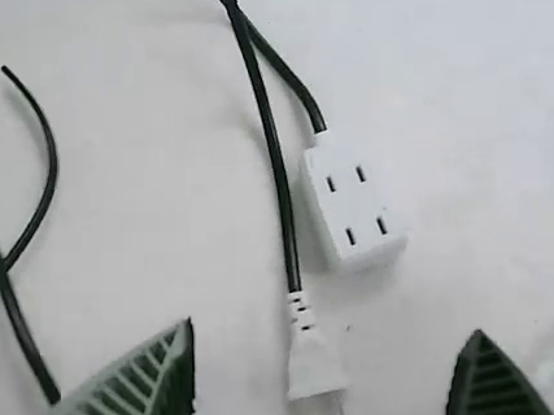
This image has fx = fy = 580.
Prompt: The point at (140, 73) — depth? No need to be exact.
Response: 272 mm

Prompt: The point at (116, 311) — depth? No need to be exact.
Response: 233 mm

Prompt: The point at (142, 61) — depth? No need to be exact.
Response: 274 mm

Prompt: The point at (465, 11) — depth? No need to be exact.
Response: 275 mm

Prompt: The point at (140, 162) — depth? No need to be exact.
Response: 256 mm

